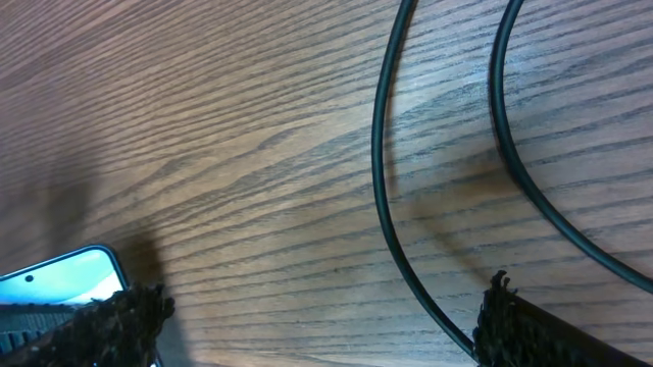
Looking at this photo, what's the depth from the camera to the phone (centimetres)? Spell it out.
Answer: Eighteen centimetres
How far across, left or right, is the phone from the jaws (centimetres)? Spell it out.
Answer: Thirteen centimetres to the left
